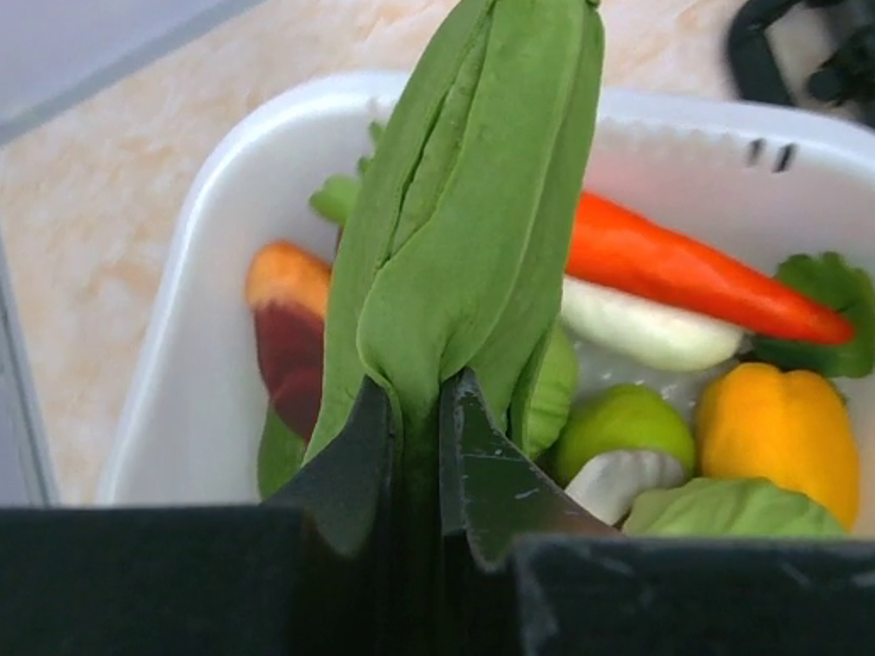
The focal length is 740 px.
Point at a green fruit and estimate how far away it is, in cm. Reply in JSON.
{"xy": [621, 421], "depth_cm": 35.5}
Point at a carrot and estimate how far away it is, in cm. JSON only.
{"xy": [636, 256], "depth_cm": 34.1}
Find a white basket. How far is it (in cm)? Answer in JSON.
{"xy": [775, 180], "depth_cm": 30.2}
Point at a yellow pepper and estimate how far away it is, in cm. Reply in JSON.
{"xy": [770, 421], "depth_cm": 33.4}
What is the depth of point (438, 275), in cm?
12.7
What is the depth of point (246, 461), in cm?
40.8
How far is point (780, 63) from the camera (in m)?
0.426
